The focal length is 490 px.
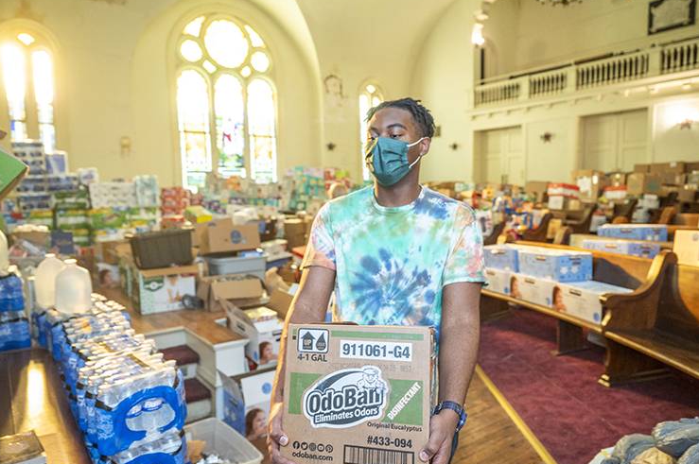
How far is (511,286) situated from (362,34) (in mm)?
12127

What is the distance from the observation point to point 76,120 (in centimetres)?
1065

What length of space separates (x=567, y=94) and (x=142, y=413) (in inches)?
544

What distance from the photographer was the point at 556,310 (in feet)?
12.7

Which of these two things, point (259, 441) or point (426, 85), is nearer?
point (259, 441)

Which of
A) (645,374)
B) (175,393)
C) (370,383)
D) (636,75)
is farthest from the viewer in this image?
(636,75)

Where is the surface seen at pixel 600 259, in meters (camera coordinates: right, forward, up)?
(2.03, 3.97, -0.22)

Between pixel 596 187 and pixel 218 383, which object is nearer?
pixel 218 383

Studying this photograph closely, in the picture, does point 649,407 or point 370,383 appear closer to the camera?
point 370,383

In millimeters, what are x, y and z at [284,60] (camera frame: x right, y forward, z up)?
(-1915, 14427, 5044)

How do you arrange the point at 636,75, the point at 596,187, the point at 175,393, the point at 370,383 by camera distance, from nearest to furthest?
the point at 370,383 < the point at 175,393 < the point at 596,187 < the point at 636,75

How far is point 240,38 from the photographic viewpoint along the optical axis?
13.8 meters

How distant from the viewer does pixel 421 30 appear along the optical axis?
53.4ft

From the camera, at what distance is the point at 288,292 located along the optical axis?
3404mm

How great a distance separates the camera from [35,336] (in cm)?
249

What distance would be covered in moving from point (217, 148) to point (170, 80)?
2.08 meters

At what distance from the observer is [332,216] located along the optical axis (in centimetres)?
131

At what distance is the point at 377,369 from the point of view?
1.04 m

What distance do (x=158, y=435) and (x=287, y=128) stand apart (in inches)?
539

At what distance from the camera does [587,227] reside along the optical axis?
7238mm

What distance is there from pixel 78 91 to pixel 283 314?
9963 mm

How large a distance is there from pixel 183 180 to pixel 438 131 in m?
8.61

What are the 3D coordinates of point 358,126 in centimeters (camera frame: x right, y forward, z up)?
(27, 1555, 335)
